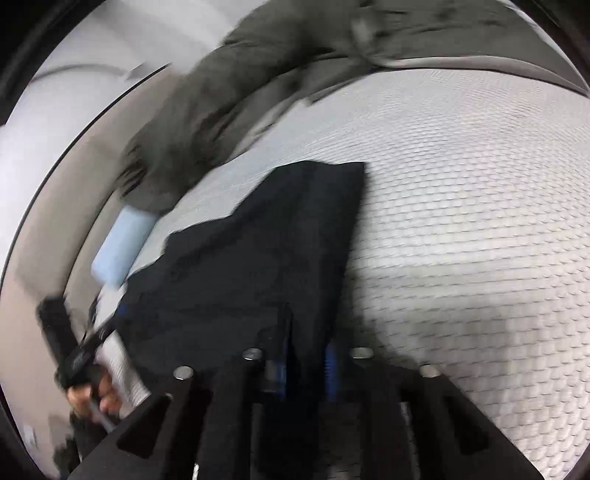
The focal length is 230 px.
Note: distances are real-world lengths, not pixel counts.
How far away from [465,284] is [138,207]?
94.8cm

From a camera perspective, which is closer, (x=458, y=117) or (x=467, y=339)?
(x=467, y=339)

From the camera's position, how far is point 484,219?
10.9 cm

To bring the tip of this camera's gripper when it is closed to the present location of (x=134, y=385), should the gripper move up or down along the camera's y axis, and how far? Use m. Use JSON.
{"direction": "down", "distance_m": 0.164}

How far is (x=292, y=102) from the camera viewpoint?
492mm

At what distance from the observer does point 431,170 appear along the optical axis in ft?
0.508

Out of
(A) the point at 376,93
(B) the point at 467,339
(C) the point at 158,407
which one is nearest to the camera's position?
(C) the point at 158,407

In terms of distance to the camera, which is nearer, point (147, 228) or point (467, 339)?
point (467, 339)

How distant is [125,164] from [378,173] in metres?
0.950

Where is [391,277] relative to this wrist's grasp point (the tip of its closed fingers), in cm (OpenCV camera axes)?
(5.7, -1.9, 0.7)

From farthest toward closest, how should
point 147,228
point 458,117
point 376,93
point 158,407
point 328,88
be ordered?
point 147,228 → point 328,88 → point 376,93 → point 458,117 → point 158,407

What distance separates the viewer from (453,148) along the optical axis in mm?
149

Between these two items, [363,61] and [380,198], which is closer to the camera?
[380,198]

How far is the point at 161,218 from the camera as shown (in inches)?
28.32

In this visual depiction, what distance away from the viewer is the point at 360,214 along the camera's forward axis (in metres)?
0.179

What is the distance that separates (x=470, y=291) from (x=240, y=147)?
0.579 meters

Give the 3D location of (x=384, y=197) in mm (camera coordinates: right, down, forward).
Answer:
(69, -43, 172)

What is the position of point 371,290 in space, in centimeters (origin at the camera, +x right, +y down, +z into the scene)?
(4.6, 2.6, 14.0)

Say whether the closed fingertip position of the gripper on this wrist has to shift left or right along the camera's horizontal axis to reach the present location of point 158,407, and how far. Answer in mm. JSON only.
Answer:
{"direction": "left", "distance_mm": 47}

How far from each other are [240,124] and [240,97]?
95mm

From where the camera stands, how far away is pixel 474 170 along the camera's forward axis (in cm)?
12.8

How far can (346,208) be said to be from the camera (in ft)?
0.586

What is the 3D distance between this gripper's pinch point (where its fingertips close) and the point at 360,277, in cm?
4.8

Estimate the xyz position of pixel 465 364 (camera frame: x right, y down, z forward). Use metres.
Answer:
(0.085, 0.059, 0.081)

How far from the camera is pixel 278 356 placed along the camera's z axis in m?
0.075

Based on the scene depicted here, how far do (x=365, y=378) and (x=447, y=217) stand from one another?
121 millimetres

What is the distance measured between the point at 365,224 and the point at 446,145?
11.1cm
